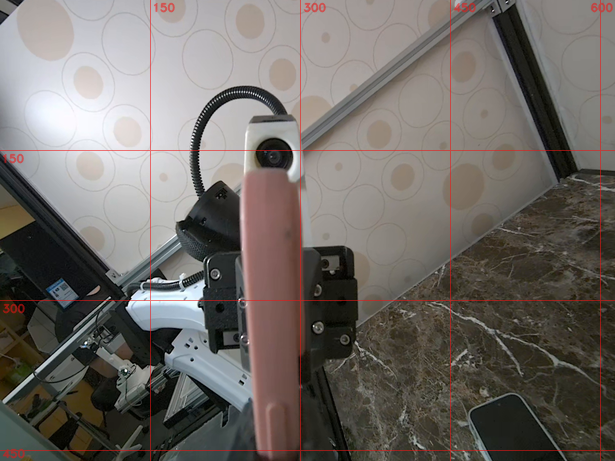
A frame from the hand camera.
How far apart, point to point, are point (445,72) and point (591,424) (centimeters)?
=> Around 63.8 cm.
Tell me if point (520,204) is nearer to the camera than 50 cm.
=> Nope.
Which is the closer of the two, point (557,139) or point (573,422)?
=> Point (573,422).
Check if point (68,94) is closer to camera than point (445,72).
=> Yep.
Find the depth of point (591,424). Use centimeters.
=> Around 38.0 cm.
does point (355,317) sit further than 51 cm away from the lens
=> Nope.
